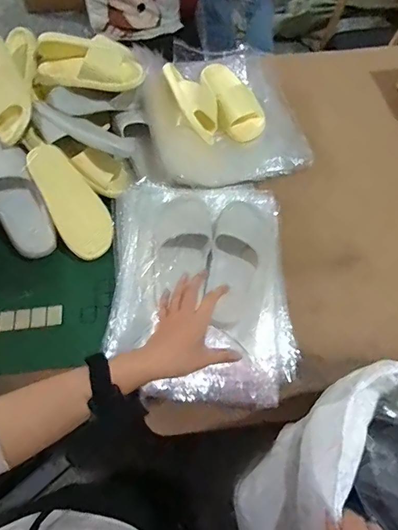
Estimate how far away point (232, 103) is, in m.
0.903
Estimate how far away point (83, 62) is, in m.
0.842
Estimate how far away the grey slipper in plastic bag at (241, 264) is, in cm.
73.9
